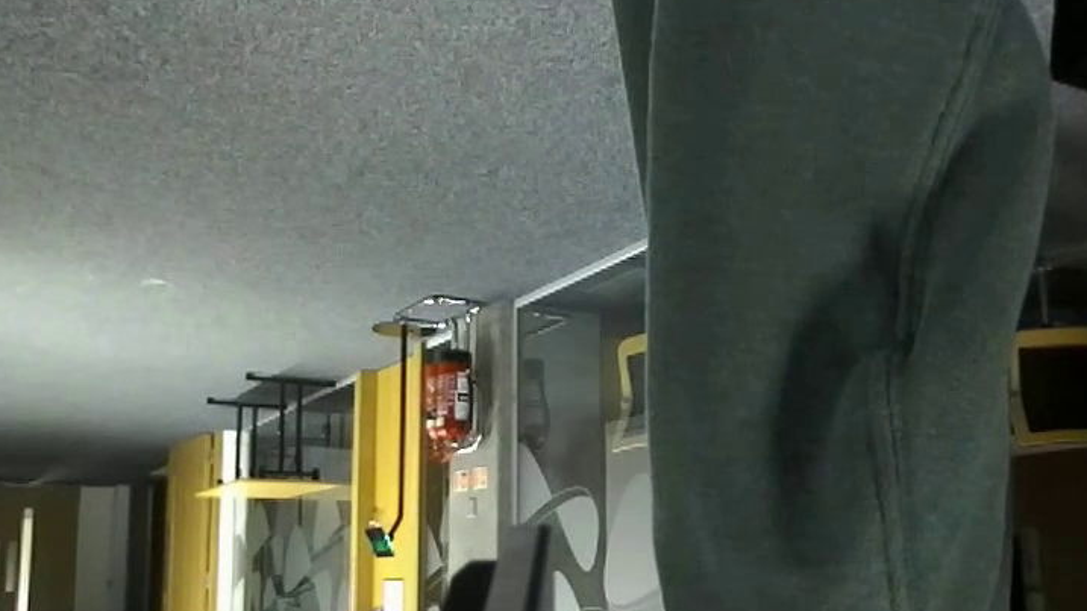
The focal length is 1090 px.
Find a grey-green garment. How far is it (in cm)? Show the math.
Location: (833, 58)
Opposite edges: (649, 360), (1012, 330)
Apparent size = sqrt((1012 - 649)**2 + (360 - 330)**2) = 364 px
Real size ~ 8.3 cm
Distance from the camera = focal length * real size / apparent size = 1090 * 8.3 / 364 = 24.9 cm
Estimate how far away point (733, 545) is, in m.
0.245
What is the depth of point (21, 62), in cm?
280.9
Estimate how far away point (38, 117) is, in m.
3.108
